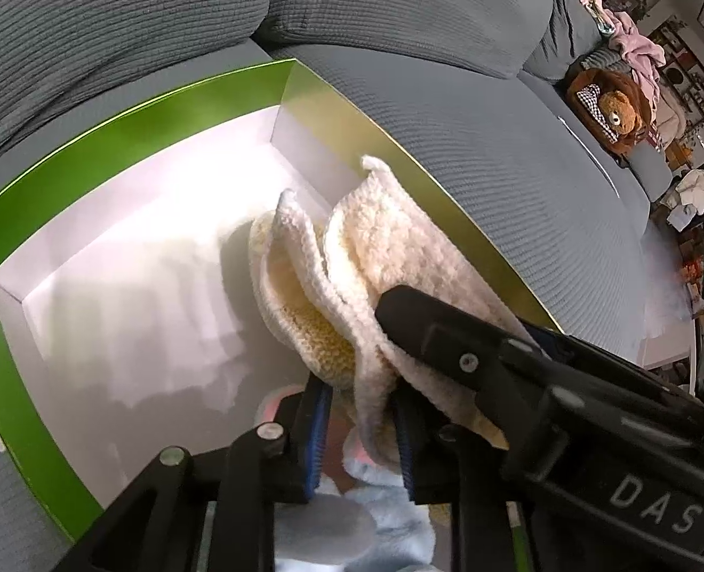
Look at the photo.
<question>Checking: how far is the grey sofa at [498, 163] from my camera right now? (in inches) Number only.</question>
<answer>13.3</answer>
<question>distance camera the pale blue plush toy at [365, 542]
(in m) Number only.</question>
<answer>0.064</answer>
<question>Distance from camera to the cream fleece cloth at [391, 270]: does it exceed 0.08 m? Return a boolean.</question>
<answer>true</answer>
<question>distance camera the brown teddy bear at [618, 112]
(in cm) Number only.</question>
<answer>65.3</answer>
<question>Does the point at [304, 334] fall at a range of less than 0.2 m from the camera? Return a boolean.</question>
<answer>true</answer>
